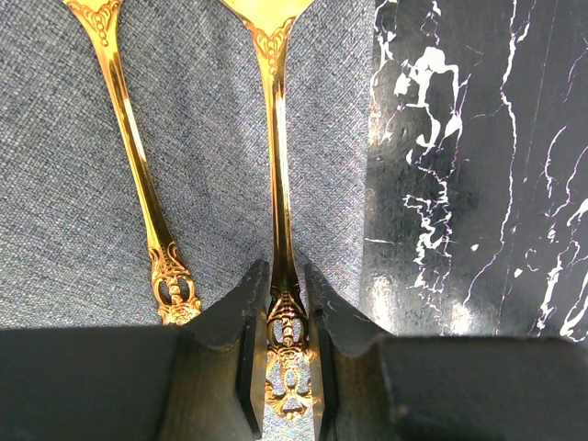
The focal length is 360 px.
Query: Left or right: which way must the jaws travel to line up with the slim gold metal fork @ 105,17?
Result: left
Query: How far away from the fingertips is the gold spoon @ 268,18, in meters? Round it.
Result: 0.09
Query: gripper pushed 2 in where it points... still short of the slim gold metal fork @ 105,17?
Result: Nope.
